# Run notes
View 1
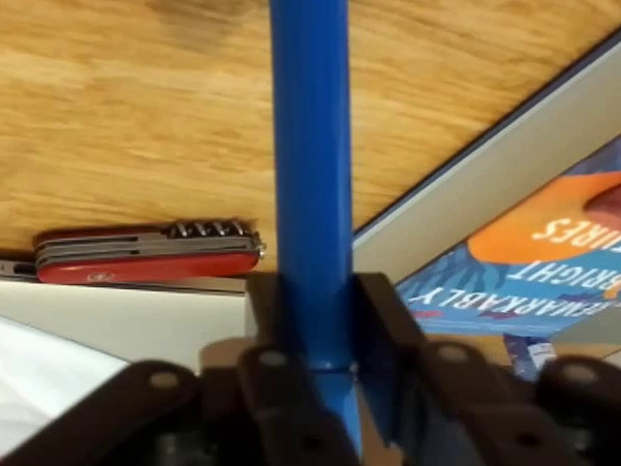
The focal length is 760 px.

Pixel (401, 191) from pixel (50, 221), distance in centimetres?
13.9 centimetres.

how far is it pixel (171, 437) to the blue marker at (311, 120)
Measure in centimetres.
7.5 centimetres.

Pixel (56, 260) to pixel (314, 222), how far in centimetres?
14.2 centimetres.

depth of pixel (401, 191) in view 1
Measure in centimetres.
31.5 centimetres.

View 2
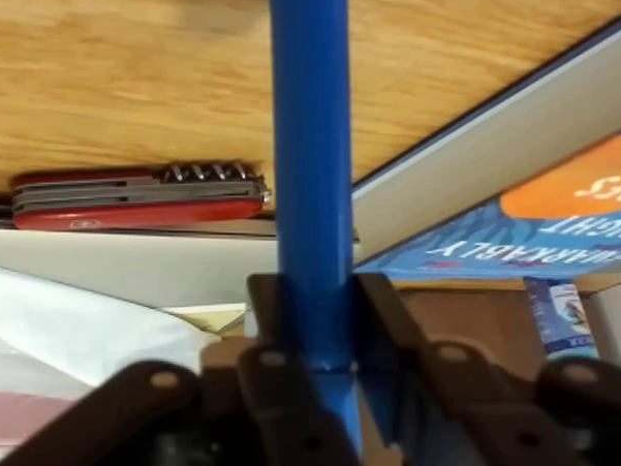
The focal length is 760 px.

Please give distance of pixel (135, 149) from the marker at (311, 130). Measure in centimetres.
9.9 centimetres.

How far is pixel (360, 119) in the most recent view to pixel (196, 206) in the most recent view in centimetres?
6.2 centimetres.

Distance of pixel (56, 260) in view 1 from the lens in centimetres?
26.6 centimetres.

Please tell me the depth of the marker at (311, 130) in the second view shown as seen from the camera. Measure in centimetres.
15.9 centimetres.

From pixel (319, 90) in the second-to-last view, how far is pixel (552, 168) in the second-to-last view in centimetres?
13.6 centimetres.

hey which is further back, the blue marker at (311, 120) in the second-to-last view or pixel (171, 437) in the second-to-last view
The blue marker at (311, 120) in the second-to-last view.

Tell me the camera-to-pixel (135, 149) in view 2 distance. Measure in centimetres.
24.0 centimetres.

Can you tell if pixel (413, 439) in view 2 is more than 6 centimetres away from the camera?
Yes.

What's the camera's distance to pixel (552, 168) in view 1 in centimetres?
27.1 centimetres.

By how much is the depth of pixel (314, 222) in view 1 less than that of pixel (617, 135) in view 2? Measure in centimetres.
7.1 centimetres.

